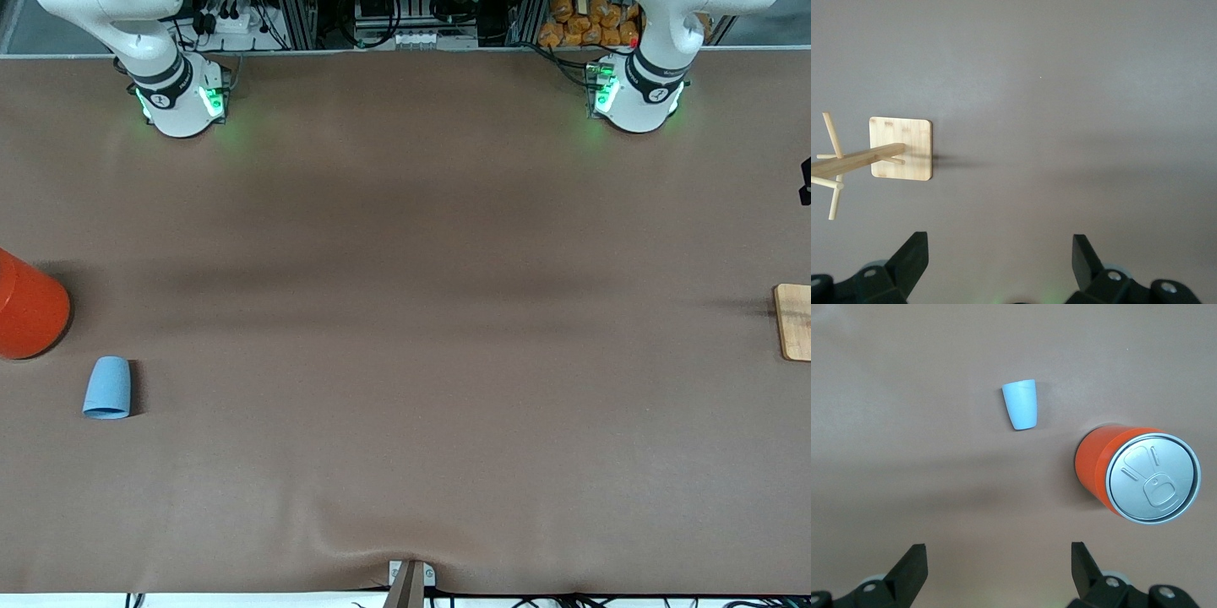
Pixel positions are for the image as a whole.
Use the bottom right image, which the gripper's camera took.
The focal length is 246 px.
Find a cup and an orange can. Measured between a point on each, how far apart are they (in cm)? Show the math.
Cup: pixel (1021, 404), depth ≈ 54.5 cm
Orange can: pixel (1137, 474), depth ≈ 42.4 cm
Gap in the image plane ≈ 24.7 cm
Depth gap = 54.5 - 42.4 = 12.1 cm
Total distance = sqrt(gap in the image plane^2 + depth gap^2) = sqrt(24.7^2 + 12.1^2) = 27.5 cm
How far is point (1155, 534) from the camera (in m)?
0.649
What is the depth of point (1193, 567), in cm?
66.0
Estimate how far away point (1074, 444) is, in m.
0.617
